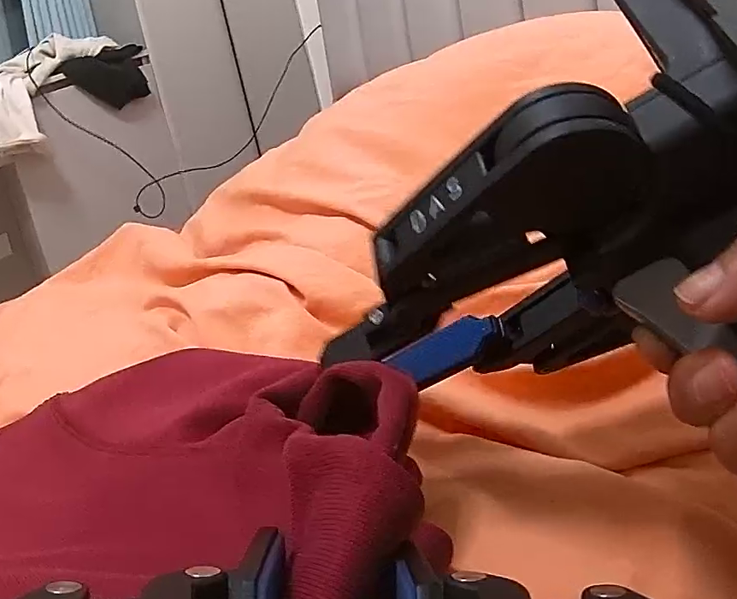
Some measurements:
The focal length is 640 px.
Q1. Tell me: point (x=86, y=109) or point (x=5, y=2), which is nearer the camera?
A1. point (x=86, y=109)

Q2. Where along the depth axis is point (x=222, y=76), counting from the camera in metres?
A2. approximately 1.9 metres

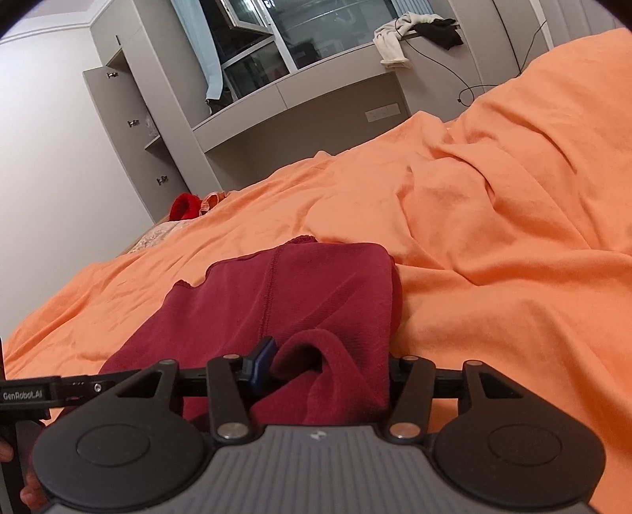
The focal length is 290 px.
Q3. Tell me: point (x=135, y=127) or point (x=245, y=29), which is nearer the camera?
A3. point (x=245, y=29)

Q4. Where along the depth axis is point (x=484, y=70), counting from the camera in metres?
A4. approximately 1.1 metres

